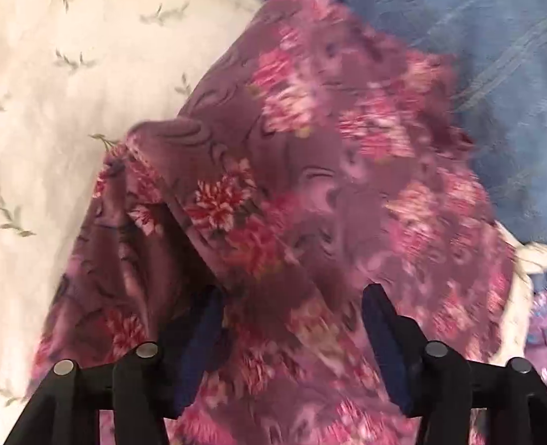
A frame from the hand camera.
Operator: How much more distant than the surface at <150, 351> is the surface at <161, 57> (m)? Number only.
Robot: 0.094
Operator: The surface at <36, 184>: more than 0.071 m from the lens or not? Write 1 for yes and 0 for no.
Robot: 1
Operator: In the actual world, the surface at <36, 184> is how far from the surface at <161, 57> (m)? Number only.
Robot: 0.108
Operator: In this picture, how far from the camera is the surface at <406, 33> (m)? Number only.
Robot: 0.215
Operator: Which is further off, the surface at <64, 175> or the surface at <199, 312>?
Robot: surface at <64, 175>
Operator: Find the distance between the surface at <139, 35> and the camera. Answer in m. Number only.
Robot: 0.156
